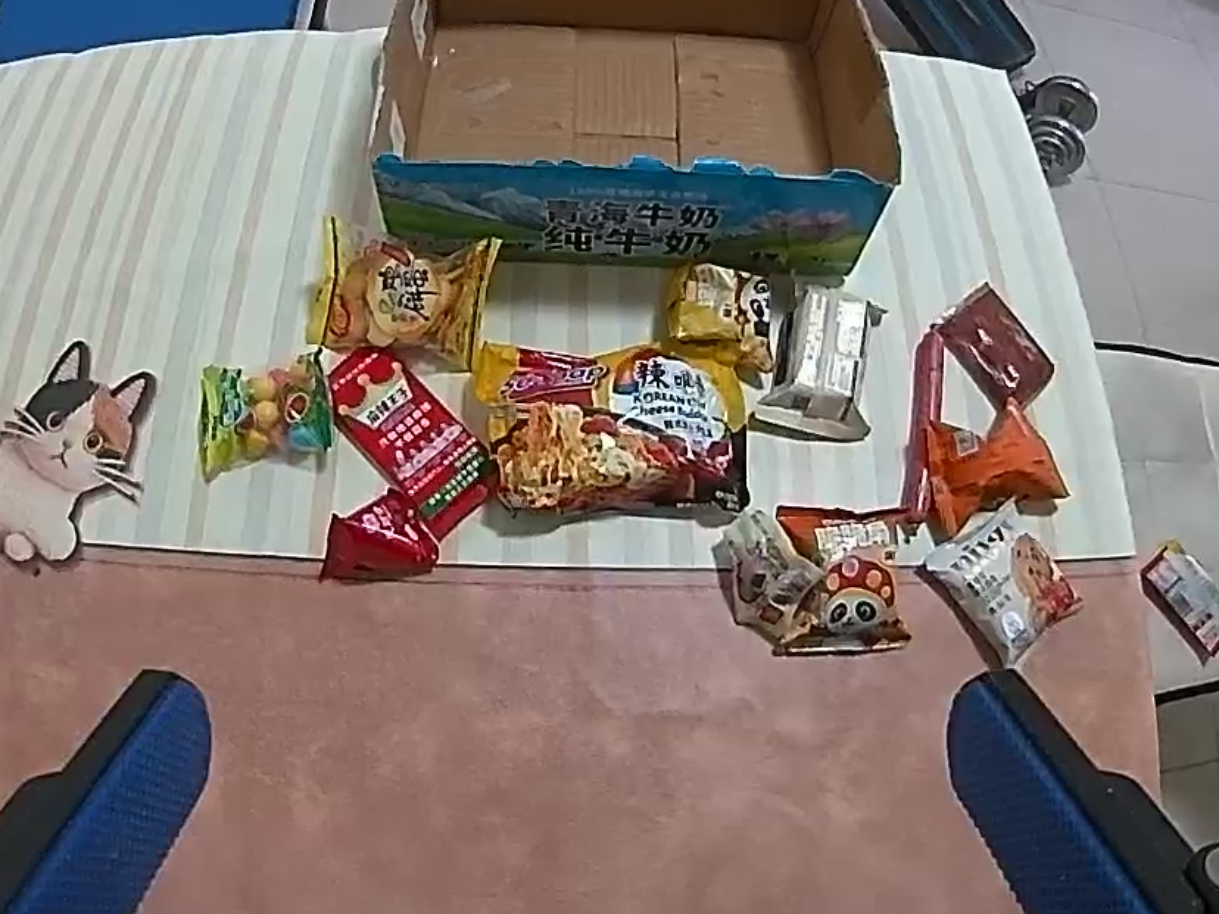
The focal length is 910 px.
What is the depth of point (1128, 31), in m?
2.007
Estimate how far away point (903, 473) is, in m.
0.603
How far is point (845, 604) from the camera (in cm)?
52.8
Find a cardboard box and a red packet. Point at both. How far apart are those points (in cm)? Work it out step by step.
Cardboard box: at (588, 93), depth ≈ 71.1 cm
Red packet: at (440, 471), depth ≈ 57.8 cm
Difference across the image ≈ 31.4 cm
Depth difference = 71.1 − 57.8 = 13.3 cm
Straight-line distance = √(difference across the image² + depth difference²) = √(31.4² + 13.3²) = 34.1 cm
